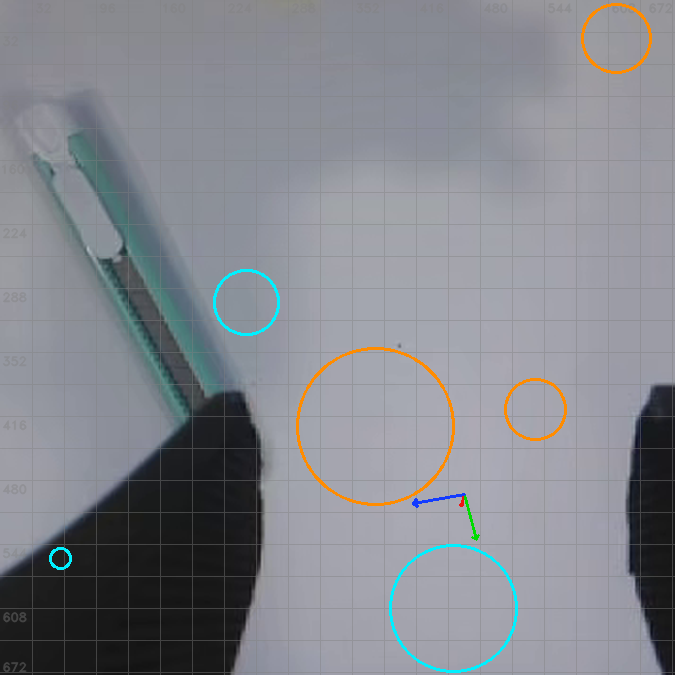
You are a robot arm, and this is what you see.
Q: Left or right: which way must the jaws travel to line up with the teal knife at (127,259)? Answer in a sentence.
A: The side of the gripper that the teal knife at (127,259) is on is the left.
